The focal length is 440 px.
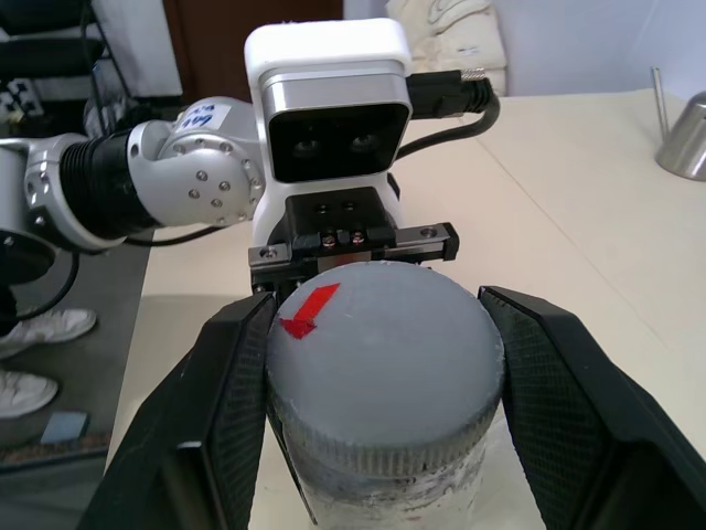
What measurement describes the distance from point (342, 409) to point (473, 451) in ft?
0.088

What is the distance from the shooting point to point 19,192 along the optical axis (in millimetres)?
229

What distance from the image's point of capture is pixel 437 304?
91 millimetres

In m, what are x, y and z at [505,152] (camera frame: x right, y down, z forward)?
(0.207, -0.139, 0.560)

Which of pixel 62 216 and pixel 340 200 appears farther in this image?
pixel 62 216

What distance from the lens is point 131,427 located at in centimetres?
6.3

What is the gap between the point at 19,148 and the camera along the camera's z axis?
23.6cm

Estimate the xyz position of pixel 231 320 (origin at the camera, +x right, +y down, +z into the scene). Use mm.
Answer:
(-21, 11, 82)

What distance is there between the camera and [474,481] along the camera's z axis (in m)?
0.097

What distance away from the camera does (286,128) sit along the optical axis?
0.124 meters

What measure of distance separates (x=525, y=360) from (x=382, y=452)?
0.032 meters

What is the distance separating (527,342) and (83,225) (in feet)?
0.761

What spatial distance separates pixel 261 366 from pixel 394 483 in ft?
0.107

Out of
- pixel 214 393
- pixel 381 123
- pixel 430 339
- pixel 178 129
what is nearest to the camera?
pixel 214 393

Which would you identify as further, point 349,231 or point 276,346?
point 349,231

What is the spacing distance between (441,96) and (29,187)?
0.211 m

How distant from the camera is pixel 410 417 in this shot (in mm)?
74

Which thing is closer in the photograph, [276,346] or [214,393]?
[214,393]

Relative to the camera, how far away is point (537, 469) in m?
0.076

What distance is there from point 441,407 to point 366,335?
0.020m

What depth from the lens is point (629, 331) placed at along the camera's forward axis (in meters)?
0.342

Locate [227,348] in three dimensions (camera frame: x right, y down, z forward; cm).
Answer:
(-2.0, 1.5, 7.4)

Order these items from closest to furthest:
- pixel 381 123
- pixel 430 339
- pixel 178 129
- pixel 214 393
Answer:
pixel 214 393 → pixel 430 339 → pixel 381 123 → pixel 178 129
